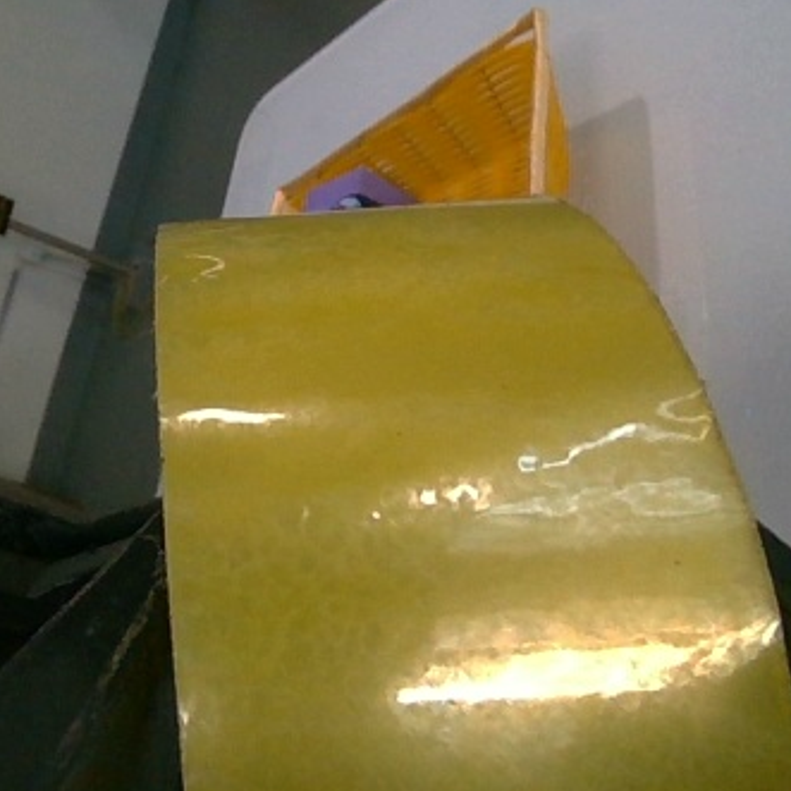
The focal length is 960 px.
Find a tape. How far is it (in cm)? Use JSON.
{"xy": [450, 510], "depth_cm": 7.7}
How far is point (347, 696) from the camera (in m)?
0.071
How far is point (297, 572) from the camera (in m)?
0.074
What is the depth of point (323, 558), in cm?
7.5
